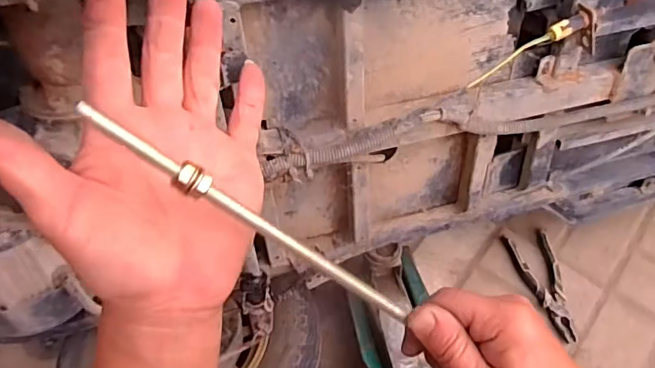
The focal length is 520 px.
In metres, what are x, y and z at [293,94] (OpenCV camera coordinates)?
(-0.034, -0.093, 0.541)

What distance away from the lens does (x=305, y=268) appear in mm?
646

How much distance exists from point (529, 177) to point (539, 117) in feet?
0.354

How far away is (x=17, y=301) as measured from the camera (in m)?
0.496

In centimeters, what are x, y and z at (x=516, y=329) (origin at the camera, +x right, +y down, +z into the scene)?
(9.8, 7.5, 26.4)

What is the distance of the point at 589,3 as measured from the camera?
537mm

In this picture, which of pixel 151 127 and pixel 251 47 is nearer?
pixel 151 127

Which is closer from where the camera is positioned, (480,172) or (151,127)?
(151,127)

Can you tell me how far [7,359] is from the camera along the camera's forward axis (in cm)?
77.6

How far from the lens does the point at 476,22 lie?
53.5cm

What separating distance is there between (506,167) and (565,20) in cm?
22.9

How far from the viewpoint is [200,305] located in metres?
0.257

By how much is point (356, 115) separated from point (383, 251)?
0.237m

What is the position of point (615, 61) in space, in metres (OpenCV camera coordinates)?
(0.346, -0.148, 0.605)

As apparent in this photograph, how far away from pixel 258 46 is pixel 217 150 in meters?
0.262

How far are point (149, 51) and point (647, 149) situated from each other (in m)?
0.767

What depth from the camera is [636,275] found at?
2.790ft

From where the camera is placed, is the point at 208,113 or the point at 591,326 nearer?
the point at 208,113

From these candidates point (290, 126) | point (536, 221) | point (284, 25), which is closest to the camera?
point (284, 25)

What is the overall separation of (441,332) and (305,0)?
1.073ft

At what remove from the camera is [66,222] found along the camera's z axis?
0.220 m

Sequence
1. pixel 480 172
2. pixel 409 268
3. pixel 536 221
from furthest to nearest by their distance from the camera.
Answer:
pixel 536 221 > pixel 409 268 > pixel 480 172

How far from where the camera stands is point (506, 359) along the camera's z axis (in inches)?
10.33
